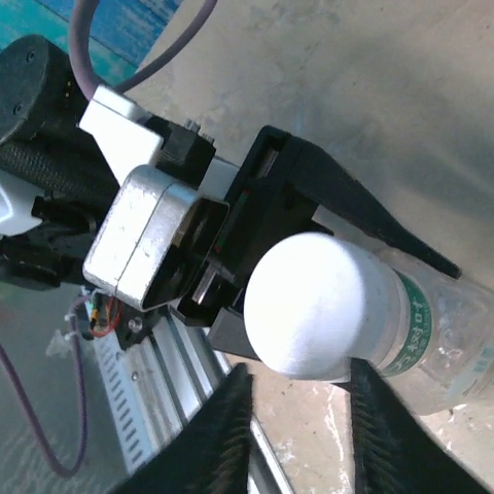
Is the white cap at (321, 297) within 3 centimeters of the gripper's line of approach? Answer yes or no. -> Yes
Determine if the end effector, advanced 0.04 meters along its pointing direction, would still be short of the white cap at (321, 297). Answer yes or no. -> No
